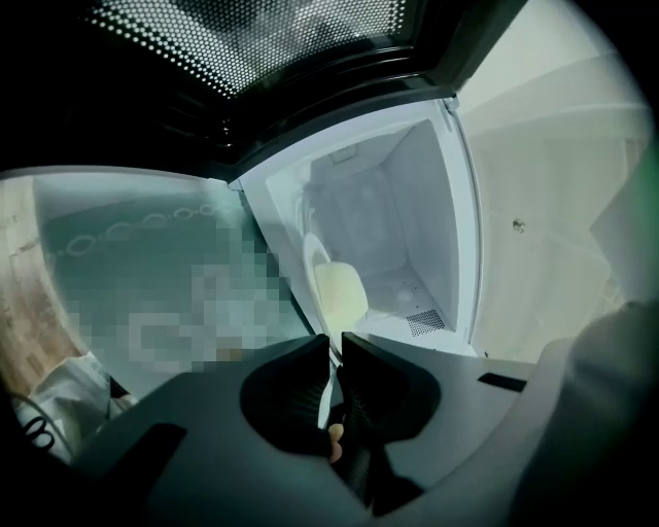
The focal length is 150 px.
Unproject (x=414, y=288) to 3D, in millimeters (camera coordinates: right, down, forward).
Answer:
(185, 61, 313)

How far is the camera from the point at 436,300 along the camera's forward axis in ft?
0.851

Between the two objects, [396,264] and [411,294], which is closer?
[411,294]

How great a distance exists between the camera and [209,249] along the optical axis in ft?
0.396

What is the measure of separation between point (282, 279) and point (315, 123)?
18.6 cm

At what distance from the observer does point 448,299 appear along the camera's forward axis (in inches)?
8.08

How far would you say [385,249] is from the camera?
0.427 meters

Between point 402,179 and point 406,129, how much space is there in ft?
0.521

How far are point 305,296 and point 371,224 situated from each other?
29.4cm

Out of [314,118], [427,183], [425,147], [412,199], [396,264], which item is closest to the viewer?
[314,118]

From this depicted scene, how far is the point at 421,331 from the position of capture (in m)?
0.225

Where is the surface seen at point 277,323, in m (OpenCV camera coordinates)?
(-0.064, 0.077, 0.178)

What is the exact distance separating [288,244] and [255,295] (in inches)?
2.78

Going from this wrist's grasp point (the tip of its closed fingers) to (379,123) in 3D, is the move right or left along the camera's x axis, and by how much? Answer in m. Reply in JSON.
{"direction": "right", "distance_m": 0.041}

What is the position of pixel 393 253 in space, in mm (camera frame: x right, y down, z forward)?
(183, -20, 424)

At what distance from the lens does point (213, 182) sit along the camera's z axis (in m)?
0.132

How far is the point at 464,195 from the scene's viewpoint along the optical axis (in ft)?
0.415

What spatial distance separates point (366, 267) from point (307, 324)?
0.896 ft

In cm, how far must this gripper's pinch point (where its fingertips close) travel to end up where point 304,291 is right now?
10.3

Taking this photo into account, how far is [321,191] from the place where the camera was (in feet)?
1.236

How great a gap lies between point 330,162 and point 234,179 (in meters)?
0.206

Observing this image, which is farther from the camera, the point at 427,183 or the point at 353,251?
the point at 353,251

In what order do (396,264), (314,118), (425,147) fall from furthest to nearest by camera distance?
(396,264) > (425,147) > (314,118)

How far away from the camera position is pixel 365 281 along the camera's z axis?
0.419m

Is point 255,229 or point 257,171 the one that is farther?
point 255,229

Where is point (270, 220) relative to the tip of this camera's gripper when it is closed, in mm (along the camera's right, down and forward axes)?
(-77, -100, 63)

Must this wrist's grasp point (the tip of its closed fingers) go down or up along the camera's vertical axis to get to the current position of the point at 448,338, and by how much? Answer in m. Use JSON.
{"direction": "down", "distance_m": 0.070}
